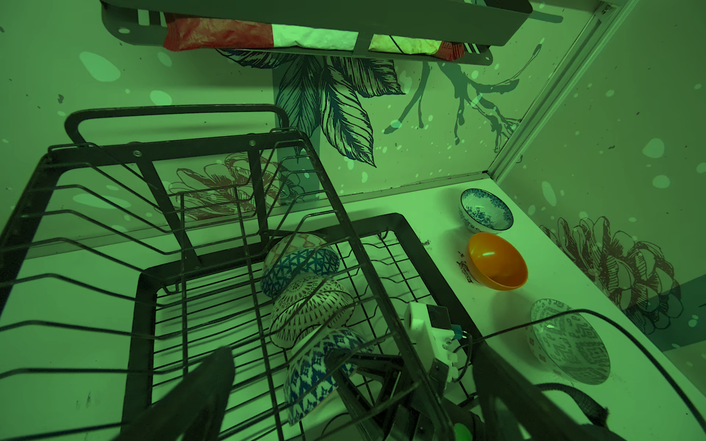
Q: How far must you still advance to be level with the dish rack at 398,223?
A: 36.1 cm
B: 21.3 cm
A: A: 36.1 cm
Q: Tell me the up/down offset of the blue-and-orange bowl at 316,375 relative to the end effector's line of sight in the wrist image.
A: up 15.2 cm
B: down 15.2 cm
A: B: down 15.2 cm
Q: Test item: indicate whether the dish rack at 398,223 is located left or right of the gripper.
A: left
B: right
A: B: right
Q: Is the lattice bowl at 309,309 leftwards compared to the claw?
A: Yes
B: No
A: A: Yes
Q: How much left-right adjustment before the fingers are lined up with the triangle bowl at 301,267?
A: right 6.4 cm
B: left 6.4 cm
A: B: left 6.4 cm
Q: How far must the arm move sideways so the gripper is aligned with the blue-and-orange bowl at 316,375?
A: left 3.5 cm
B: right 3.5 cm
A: A: left 3.5 cm
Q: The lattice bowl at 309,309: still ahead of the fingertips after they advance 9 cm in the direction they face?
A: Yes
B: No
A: A: Yes
